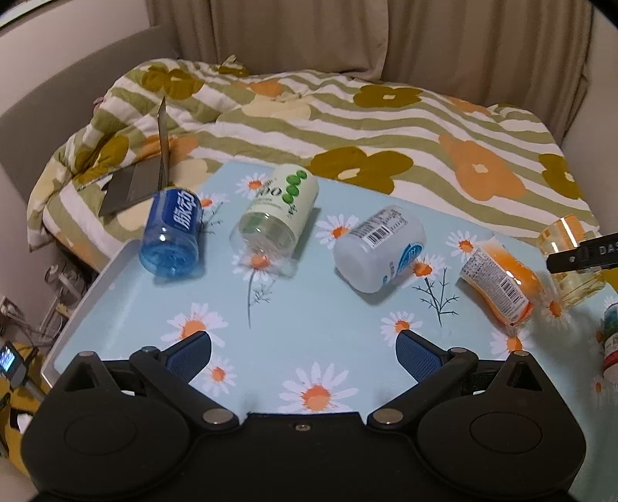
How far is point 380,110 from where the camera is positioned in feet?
2.789

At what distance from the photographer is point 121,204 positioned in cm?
63.0

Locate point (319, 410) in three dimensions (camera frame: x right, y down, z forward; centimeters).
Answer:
(1.3, 11.5, 21.1)

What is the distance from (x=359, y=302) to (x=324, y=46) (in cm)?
128.0

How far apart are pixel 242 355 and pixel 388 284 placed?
154mm

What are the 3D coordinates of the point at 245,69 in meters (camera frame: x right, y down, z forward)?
(-0.318, -1.088, 1.289)

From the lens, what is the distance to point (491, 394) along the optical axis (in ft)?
0.200

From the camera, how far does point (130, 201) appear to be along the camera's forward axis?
0.634m

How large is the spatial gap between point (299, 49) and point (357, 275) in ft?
4.374

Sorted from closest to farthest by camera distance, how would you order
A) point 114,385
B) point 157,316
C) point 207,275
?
point 114,385 < point 157,316 < point 207,275

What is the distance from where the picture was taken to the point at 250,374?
232 millimetres

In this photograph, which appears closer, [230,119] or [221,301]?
[221,301]

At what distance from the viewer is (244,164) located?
0.404 meters

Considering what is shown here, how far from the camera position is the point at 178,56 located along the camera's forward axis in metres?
1.213

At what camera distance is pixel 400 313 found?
256 mm

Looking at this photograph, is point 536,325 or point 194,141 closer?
point 536,325

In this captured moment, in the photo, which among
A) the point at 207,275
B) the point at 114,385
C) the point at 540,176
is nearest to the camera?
the point at 114,385

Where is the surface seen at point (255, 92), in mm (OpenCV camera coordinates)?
(-172, -634, 893)

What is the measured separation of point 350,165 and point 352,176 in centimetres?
5.2

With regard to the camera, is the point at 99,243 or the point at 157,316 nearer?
the point at 157,316

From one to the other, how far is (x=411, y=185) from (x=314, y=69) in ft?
3.170

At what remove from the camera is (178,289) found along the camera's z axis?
28.4 centimetres

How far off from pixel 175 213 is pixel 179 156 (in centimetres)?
62.8
